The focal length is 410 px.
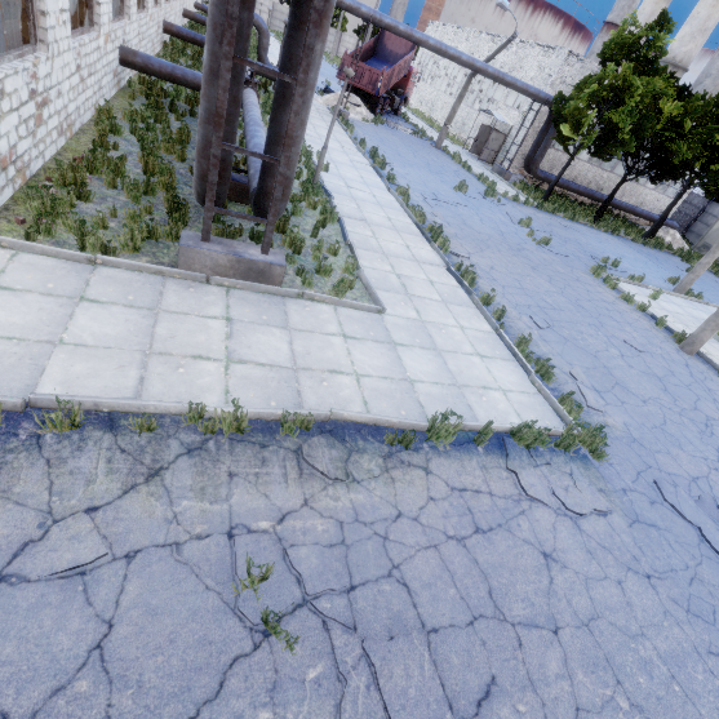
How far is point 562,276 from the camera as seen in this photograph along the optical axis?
15.3 metres

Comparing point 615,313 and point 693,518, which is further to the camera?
point 615,313

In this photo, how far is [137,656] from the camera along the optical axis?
3.11m

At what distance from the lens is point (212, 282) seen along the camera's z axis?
722 centimetres

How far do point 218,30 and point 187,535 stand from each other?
6319mm

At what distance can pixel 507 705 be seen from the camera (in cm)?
369

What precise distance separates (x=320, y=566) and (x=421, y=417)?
293cm

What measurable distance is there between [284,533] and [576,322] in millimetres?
10976

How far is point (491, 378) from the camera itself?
799 centimetres

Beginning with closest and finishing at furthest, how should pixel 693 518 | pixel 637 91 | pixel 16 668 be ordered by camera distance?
1. pixel 16 668
2. pixel 693 518
3. pixel 637 91

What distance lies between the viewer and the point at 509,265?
46.3 feet

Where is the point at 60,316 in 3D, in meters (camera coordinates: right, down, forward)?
(-3.95, -0.56, 5.50)

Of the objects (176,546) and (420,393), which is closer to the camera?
(176,546)

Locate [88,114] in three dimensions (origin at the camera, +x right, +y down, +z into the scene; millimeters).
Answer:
(-7190, -6500, 11171)

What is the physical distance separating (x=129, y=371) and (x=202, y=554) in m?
2.54

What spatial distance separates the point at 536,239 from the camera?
17.9 m

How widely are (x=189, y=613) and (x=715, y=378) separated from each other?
1523cm

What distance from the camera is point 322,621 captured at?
12.2 feet

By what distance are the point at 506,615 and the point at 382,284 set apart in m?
6.95

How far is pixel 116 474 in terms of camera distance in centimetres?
414

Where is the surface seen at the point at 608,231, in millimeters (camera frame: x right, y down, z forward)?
(16360, -8355, 27140)

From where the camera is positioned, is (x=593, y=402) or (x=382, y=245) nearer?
(x=593, y=402)

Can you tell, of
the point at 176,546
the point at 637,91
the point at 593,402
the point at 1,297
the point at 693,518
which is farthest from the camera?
the point at 637,91
